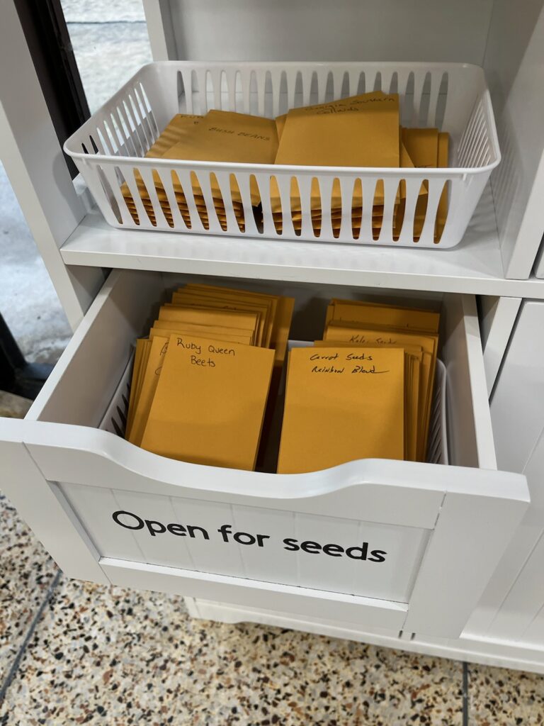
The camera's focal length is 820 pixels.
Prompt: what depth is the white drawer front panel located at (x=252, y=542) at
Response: About 49.6 cm.

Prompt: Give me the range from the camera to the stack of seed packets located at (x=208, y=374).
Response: About 57.1 cm.

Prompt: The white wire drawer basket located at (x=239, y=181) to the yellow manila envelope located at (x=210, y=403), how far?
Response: About 15.3 cm.

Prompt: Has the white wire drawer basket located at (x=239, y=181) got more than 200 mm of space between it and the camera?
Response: Yes.

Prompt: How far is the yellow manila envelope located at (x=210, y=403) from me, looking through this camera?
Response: About 56.3 cm.

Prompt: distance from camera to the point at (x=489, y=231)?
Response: About 52.2 cm.

